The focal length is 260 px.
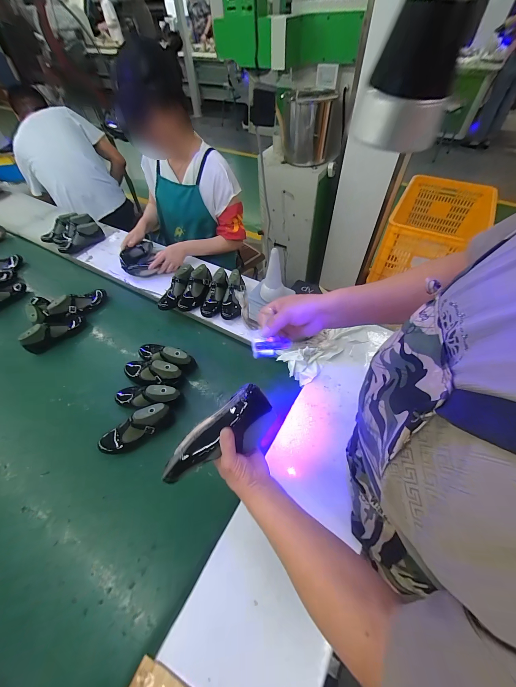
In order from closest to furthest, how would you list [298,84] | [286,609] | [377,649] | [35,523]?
1. [377,649]
2. [286,609]
3. [35,523]
4. [298,84]

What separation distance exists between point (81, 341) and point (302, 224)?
4.386 ft

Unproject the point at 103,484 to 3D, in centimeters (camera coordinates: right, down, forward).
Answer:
(-38.2, 34.8, 63.2)

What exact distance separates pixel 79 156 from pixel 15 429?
1.478m

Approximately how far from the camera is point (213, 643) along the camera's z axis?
1.431 ft

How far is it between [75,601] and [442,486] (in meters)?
0.719

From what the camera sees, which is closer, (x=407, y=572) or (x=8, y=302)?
(x=407, y=572)

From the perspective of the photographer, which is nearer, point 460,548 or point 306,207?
point 460,548

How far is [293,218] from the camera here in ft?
5.167

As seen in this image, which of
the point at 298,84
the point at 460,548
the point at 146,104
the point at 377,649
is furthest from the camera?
the point at 298,84

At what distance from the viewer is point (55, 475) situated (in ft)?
2.196

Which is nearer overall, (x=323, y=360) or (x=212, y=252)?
(x=323, y=360)

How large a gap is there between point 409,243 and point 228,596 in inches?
61.49

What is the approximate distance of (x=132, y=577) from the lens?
526 mm

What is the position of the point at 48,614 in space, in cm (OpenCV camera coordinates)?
(-41.0, 52.9, 50.1)

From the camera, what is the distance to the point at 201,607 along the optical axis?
0.463 meters

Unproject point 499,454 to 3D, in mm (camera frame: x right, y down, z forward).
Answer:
(142, 66, 152)

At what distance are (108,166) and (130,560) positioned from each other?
6.660ft

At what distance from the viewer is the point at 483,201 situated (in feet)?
4.840

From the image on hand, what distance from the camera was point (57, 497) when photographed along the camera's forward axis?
624 mm

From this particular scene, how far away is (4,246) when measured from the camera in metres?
1.350

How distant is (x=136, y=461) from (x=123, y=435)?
80 mm

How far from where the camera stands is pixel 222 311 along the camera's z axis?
85.5cm
